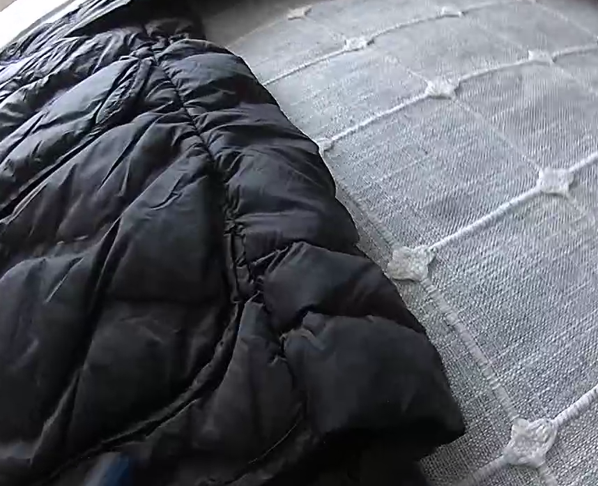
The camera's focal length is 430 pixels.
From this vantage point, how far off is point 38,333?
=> 126 mm
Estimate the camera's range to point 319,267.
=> 119 mm
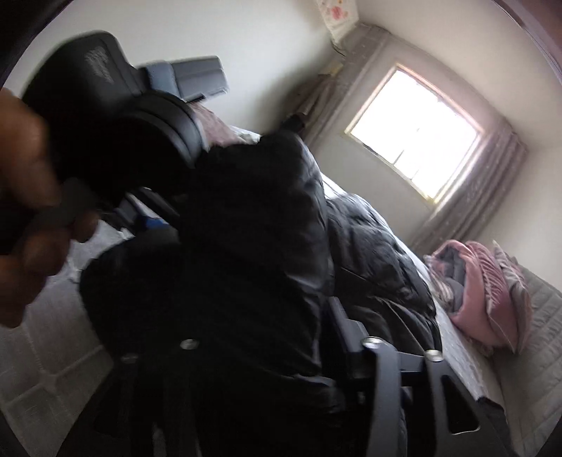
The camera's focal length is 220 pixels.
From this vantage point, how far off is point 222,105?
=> 1303 mm
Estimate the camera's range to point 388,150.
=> 2088 mm
